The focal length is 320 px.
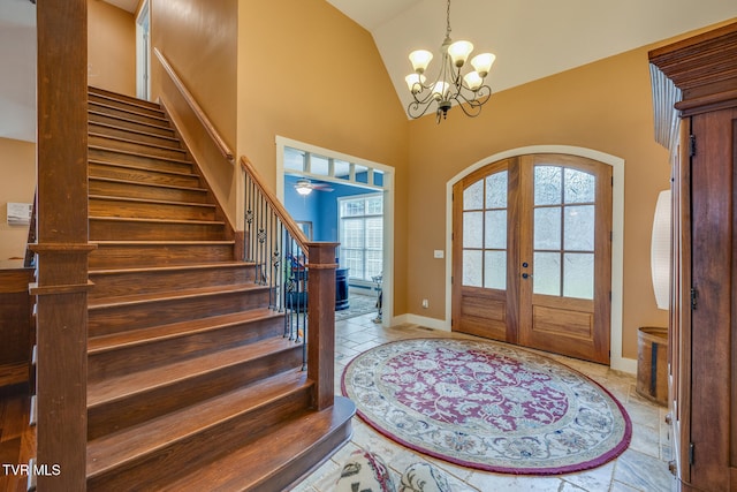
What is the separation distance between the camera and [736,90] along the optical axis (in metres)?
1.17

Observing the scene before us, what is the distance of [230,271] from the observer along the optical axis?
2838mm

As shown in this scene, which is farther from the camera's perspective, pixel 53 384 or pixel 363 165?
pixel 363 165

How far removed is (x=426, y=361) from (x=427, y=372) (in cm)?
31

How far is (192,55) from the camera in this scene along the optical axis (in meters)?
3.91

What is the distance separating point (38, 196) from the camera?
112cm

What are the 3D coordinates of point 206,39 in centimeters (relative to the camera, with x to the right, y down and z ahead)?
(-183, -233, 364)

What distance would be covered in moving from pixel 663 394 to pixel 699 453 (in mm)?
1823

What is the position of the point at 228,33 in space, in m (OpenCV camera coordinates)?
(-1.41, -2.14, 3.25)

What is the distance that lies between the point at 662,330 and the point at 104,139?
19.6 ft

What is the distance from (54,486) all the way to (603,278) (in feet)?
14.6

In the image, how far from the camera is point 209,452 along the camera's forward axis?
5.71 feet

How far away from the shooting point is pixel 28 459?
1.77 metres

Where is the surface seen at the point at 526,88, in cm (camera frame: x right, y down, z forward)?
(197, -197, 402)

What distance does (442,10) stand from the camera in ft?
12.6

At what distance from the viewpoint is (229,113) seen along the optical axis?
10.6 ft

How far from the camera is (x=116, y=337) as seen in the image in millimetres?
2012

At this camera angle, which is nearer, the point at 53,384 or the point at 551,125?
the point at 53,384

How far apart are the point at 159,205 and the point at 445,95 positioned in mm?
2870

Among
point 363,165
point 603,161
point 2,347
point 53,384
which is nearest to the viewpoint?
point 53,384

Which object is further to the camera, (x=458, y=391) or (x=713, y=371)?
(x=458, y=391)

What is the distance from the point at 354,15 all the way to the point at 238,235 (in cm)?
331

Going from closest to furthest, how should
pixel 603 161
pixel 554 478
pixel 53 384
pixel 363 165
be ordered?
pixel 53 384 → pixel 554 478 → pixel 603 161 → pixel 363 165
